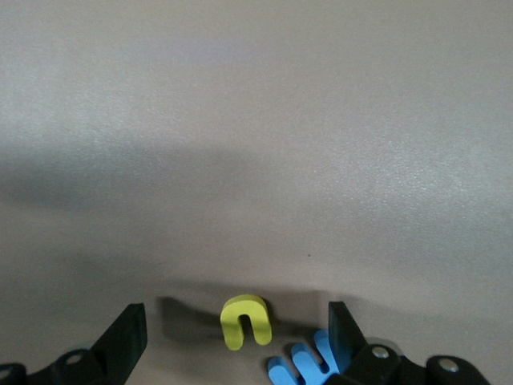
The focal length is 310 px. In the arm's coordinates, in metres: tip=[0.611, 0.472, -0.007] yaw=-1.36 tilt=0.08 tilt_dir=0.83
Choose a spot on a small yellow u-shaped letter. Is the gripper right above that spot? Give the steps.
Small yellow u-shaped letter: at (244, 306)
Going straight down, the gripper lands at: (237, 306)
Gap right in the picture ≈ 0.004 m
Gap up in the picture ≈ 0.005 m
Picture right, in the arm's axes = (cos(yaw), sin(yaw)) = (cos(-1.36), sin(-1.36)) = (0.209, -0.978)
Picture up, in the arm's axes = (-sin(yaw), cos(yaw)) = (0.978, 0.209)
Move = gap right * picture right + gap up * picture up = 0.004 * (0.209, -0.978) + 0.005 * (0.978, 0.209) = (0.006, -0.003) m
Goal = tip + move = (0.611, 0.472) + (0.006, -0.003) = (0.617, 0.469) m
Distance to move = sqrt(0.006^2 + (-0.003)^2) = 0.007 m
Lined up (within 0.02 m)? 0.007 < 0.02, so yes
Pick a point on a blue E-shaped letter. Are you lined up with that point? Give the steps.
Blue E-shaped letter: at (304, 365)
Going straight down, the gripper lands at: (237, 306)
Gap right in the picture ≈ 0.034 m
Gap up in the picture ≈ -0.025 m
Picture right, in the arm's axes = (cos(yaw), sin(yaw)) = (cos(-1.36), sin(-1.36)) = (0.209, -0.978)
Picture up, in the arm's axes = (-sin(yaw), cos(yaw)) = (0.978, 0.209)
Move = gap right * picture right + gap up * picture up = 0.034 * (0.209, -0.978) + (-0.025) * (0.978, 0.209) = (-0.017, -0.038) m
Goal = tip + move = (0.611, 0.472) + (-0.017, -0.038) = (0.594, 0.434) m
Distance to move = sqrt((-0.017)^2 + (-0.038)^2) = 0.042 m
Lined up (within 0.02 m)? 0.042 >= 0.02, so no
